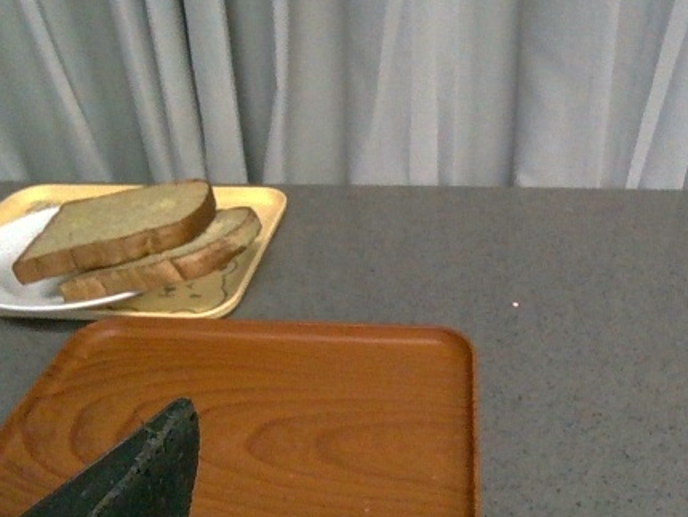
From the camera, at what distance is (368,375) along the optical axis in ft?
1.505

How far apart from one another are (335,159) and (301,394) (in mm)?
350

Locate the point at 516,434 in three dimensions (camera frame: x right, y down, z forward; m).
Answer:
(0.111, 0.114, 0.400)

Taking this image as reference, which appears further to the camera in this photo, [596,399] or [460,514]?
[596,399]

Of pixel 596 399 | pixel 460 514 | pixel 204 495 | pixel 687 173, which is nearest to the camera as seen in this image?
pixel 460 514

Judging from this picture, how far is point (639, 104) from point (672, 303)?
8.68 inches

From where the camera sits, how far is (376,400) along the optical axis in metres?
0.436

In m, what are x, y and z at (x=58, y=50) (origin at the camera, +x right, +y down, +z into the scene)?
(-0.299, -0.219, 0.708)

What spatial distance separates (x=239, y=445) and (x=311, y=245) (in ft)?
0.823

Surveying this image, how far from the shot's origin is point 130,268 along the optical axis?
0.508 meters

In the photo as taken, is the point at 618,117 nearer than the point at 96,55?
Yes

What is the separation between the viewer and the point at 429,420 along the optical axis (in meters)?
0.417

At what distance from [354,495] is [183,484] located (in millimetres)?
298

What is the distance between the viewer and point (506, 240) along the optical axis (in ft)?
1.992

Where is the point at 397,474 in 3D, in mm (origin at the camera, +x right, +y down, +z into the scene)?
(33, 131, 381)

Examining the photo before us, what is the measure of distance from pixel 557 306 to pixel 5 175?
664 mm

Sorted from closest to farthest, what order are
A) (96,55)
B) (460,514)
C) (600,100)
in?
1. (460,514)
2. (600,100)
3. (96,55)

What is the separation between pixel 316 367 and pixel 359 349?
0.036 metres

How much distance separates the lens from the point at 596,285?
534 millimetres

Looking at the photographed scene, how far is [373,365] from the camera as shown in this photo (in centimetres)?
46.7

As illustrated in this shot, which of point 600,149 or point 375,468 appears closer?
point 375,468

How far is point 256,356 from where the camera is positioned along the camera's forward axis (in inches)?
19.21

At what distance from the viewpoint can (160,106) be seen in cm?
71.6
